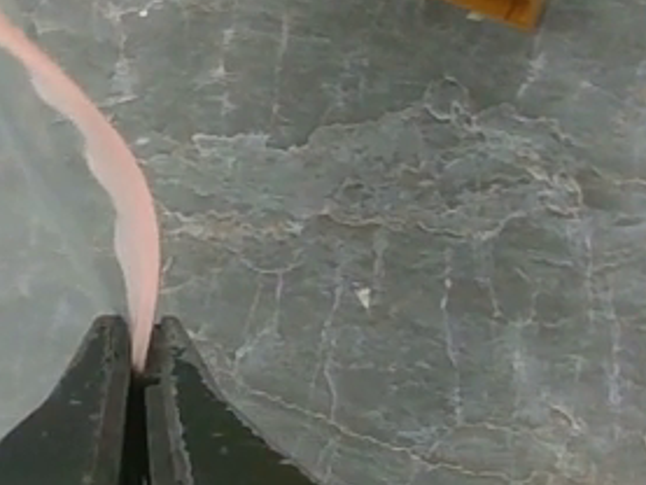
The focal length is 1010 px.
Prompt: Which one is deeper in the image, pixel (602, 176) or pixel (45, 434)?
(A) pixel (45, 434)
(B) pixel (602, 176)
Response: (B)

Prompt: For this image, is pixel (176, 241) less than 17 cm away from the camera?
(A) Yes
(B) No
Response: (B)

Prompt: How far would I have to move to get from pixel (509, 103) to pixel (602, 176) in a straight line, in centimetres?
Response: 2.8 cm.

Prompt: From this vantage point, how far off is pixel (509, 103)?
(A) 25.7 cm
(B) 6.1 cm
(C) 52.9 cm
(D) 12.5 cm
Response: (A)

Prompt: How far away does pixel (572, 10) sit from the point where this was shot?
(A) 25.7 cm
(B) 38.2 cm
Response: (A)

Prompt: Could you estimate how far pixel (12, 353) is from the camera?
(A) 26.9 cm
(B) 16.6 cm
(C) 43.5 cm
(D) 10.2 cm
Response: (A)

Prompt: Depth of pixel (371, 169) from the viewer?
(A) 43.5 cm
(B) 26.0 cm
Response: (B)

